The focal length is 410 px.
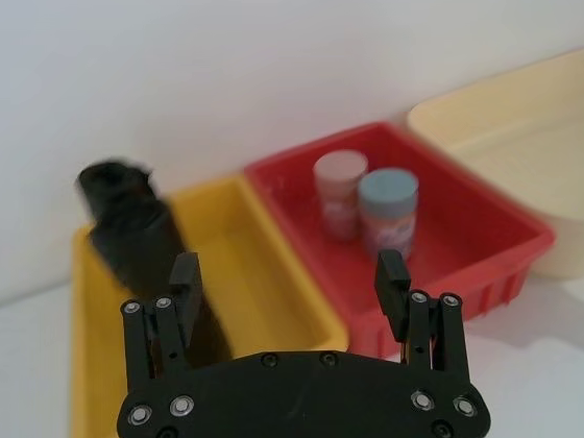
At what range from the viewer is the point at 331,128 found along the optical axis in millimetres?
473

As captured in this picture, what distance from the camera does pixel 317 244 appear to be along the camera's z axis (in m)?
0.438

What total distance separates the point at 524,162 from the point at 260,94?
335 mm

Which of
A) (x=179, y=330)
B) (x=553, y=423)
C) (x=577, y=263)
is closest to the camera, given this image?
(x=179, y=330)

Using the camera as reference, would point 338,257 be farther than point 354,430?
Yes

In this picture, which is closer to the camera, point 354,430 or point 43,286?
point 354,430

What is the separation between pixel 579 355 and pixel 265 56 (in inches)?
14.47

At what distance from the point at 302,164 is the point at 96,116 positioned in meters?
0.214

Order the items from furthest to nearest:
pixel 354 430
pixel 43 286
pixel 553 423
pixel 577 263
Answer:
1. pixel 43 286
2. pixel 577 263
3. pixel 553 423
4. pixel 354 430

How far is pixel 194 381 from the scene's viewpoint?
0.107m

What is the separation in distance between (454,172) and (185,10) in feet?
0.925

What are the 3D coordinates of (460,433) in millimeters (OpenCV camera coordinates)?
(39, 50, 94)

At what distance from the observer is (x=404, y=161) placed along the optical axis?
46.2 cm

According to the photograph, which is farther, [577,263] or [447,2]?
[447,2]

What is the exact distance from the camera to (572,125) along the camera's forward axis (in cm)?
55.9

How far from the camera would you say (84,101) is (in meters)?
0.346

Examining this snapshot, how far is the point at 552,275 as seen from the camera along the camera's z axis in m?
0.369

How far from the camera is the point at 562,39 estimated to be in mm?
531

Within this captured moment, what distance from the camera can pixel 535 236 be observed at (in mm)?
327

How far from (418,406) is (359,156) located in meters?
0.329

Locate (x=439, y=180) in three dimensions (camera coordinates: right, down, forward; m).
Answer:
(0.147, -0.038, 0.416)

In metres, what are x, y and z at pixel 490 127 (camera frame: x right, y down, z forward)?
(0.259, -0.119, 0.545)

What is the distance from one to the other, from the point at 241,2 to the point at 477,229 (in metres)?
0.295
